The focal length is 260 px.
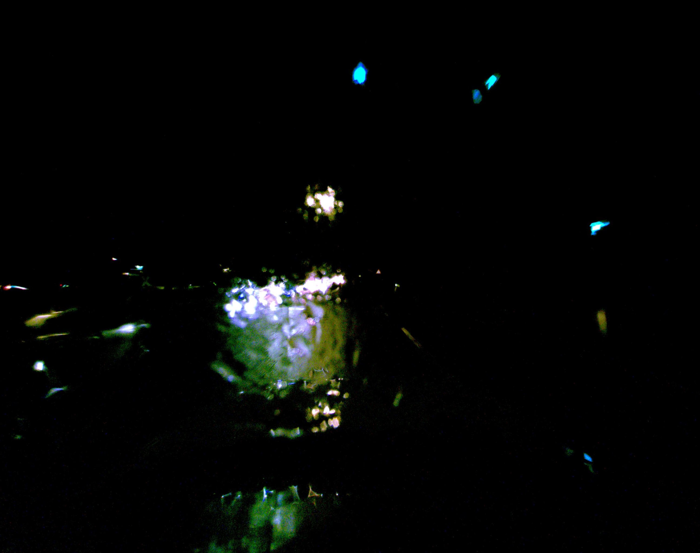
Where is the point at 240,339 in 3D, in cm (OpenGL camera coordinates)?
(-312, -173, -716)

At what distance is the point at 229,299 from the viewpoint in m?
23.0

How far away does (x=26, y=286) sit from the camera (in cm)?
3327

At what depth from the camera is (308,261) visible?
25.3 meters

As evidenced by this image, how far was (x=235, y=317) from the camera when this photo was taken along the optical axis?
11497 mm

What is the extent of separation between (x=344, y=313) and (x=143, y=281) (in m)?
13.7

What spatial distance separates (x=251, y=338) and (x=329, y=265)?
1854 centimetres

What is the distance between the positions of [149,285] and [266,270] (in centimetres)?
728

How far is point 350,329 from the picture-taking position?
8189 mm

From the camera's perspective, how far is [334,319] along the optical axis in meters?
10.1

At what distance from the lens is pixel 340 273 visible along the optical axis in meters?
25.8

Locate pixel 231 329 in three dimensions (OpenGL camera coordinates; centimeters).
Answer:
(-410, -176, -866)

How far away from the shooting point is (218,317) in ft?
38.1

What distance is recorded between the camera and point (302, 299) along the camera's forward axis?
19499mm

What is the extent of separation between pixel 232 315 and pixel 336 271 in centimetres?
1418

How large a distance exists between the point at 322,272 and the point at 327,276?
67cm

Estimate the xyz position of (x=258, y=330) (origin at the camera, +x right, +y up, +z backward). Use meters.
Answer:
(-3.03, -1.72, -8.18)
